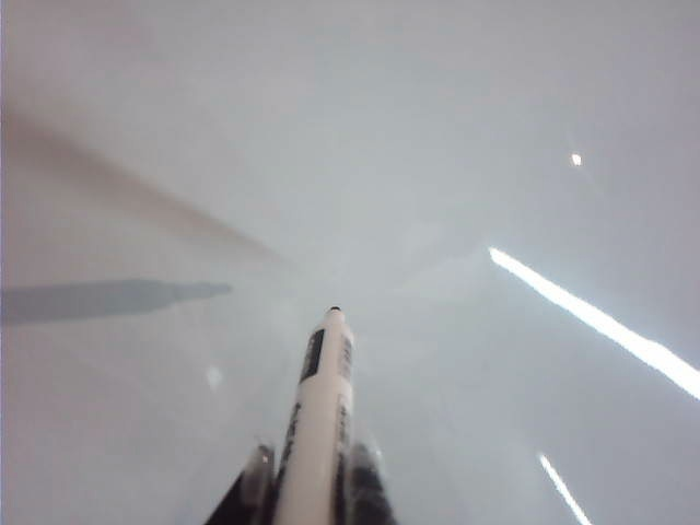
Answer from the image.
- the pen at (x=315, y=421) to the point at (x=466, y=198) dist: 16.5cm
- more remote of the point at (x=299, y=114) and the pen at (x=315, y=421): the point at (x=299, y=114)
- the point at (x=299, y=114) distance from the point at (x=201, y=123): 4.4cm
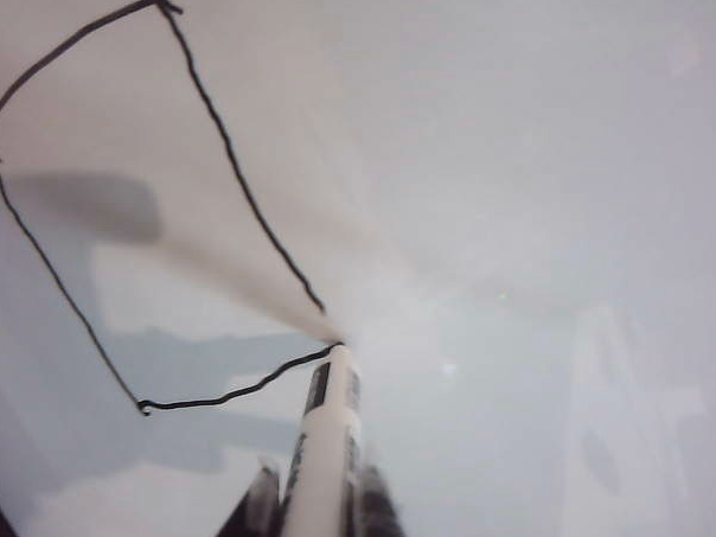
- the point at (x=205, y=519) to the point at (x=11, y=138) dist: 18.8cm
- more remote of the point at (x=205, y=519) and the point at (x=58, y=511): the point at (x=58, y=511)
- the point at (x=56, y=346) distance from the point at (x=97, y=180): 9.0cm
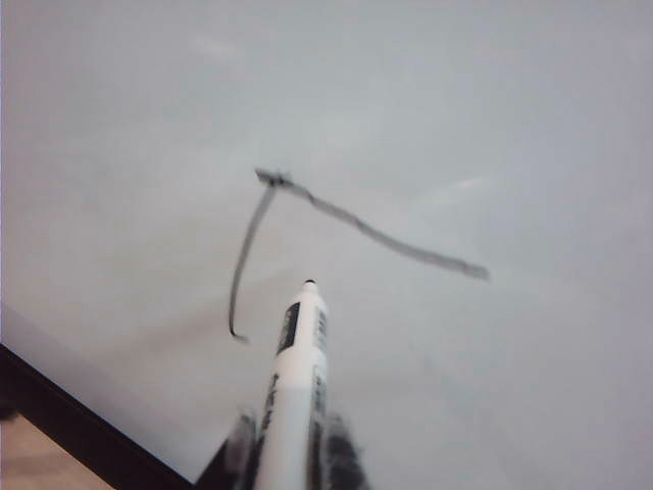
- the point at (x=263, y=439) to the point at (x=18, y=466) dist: 42.1cm
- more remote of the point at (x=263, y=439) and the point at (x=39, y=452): the point at (x=39, y=452)
